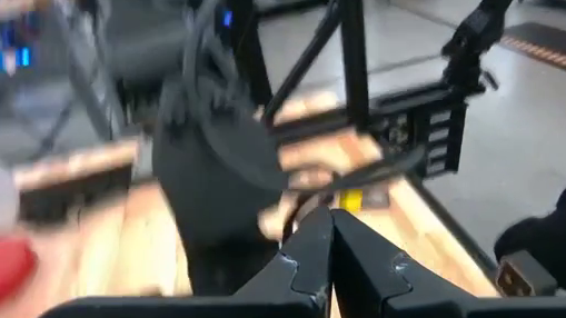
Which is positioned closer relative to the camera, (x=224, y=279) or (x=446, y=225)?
(x=224, y=279)

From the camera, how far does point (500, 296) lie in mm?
378

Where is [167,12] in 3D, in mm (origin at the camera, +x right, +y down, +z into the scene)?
(-89, -113, 283)

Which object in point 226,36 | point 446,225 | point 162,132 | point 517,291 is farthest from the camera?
point 226,36

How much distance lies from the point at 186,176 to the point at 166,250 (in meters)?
0.36

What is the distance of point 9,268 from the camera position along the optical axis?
1.718 feet

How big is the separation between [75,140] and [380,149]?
2768 millimetres

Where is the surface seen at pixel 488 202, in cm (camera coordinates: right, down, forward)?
(88.4, 18.9, 149.0)

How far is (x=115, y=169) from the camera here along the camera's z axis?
2.470 ft

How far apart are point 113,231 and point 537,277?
1.969 feet

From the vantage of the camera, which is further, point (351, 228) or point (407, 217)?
point (407, 217)

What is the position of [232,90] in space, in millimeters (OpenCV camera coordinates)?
(-33, -46, 246)

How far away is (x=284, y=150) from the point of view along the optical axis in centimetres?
72.9

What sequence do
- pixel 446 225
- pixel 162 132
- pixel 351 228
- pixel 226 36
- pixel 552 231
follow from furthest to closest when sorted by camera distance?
pixel 226 36 → pixel 552 231 → pixel 446 225 → pixel 162 132 → pixel 351 228

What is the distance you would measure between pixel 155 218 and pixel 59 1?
76.33 inches

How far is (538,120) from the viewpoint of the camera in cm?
190.5

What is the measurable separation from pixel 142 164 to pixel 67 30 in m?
1.78

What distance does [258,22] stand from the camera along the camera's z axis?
1258 mm

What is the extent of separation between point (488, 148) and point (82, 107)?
93.96 inches

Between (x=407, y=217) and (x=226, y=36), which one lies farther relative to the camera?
(x=226, y=36)

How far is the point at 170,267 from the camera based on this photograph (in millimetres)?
522

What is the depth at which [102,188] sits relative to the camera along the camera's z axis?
0.71m

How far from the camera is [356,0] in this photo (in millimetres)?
606
